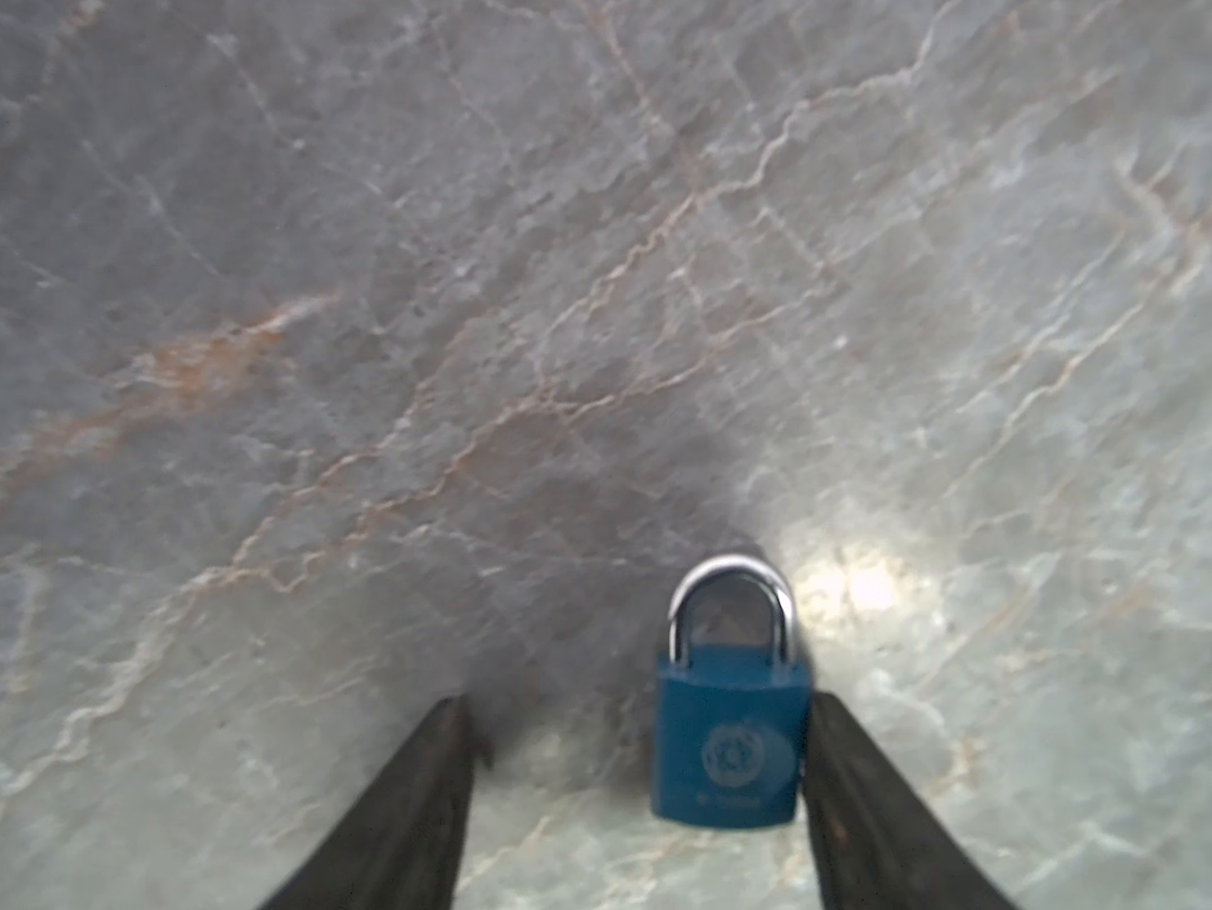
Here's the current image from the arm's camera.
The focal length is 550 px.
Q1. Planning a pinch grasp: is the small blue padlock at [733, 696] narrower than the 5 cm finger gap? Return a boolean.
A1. true

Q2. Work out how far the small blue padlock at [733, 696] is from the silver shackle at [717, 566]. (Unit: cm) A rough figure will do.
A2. From the small blue padlock at [733, 696] to the silver shackle at [717, 566] it is 2 cm.

